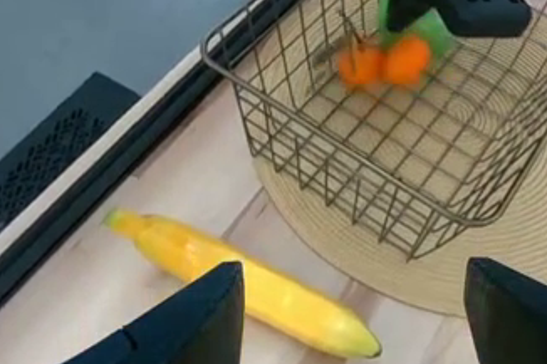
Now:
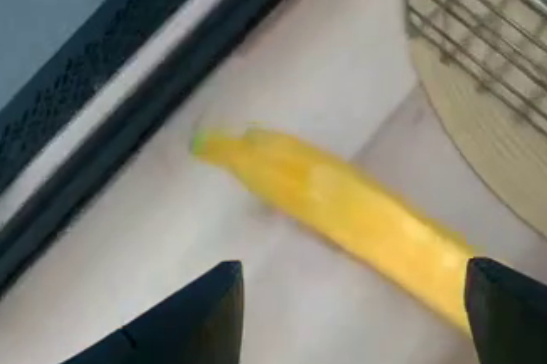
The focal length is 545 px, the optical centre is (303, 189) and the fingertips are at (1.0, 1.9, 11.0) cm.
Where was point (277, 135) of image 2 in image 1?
[166, 219]
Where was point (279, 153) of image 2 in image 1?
[167, 227]
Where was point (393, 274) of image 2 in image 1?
[255, 310]
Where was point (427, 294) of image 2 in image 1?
[281, 321]
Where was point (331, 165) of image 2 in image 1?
[203, 235]
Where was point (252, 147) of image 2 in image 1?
[149, 222]
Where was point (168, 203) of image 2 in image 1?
[83, 282]
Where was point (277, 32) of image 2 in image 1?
[162, 160]
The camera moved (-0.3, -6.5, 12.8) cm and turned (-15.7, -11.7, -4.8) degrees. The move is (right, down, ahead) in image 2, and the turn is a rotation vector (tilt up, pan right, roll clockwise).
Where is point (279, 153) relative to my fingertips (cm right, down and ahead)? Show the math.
Match in image 1: (167, 227)
Lens distortion: small
Corrected for the turn = (167, 227) rotated by (15.7, 11.7, 4.8) degrees = (284, 70)
Parallax in y = 70 − 153 = -83 px
Pixels from centre = 70 − 189 = -119 px
Depth = (focal length × move down − pixels from centre × move ahead) ÷ parallax = (545 × (-6.5) − (-119) × 12.8) ÷ (-83) = (-3542.5 − (-1523.2)) ÷ (-83) = -2019.3 ÷ (-83) = 24.3 cm
Right of the camera = (x − centre x) × depth ÷ focal length = (279 − 303) × 24.3 ÷ 545 = -1.1 cm
Down from the camera = (y − centre y) × depth ÷ focal length = (153 − 189) × 24.3 ÷ 545 = -1.6 cm
Offset = (right, down, depth) − fingertips = (-1.1, -1.6, 24.3) − (1.0, 1.9, 11.0) = (-2.1, -3.5, 13.3) cm
Would closing now pinch that exact spot? no
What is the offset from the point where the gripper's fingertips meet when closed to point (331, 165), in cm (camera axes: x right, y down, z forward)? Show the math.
Match in image 1: (203, 235)
Lens distortion: small
Corrected for the turn = (203, 235) rotated by (15.7, 11.7, 4.8) degrees = (318, 81)
Parallax in y = 81 − 165 = -84 px
Pixels from centre = 81 − 189 = -108 px
Depth = (focal length × move down − pixels from centre × move ahead) ÷ parallax = (545 × (-6.5) − (-108) × 12.8) ÷ (-84) = (-3542.5 − (-1382.4)) ÷ (-84) = -2160.1 ÷ (-84) = 25.7 cm
Right of the camera = (x − centre x) × depth ÷ focal length = (331 − 303) × 25.7 ÷ 545 = 1.3 cm
Down from the camera = (y − centre y) × depth ÷ focal length = (165 − 189) × 25.7 ÷ 545 = -1.1 cm
Offset = (right, down, depth) − fingertips = (1.3, -1.1, 25.7) − (1.0, 1.9, 11.0) = (0.3, -3.0, 14.7) cm
Would closing now pinch that exact spot? no
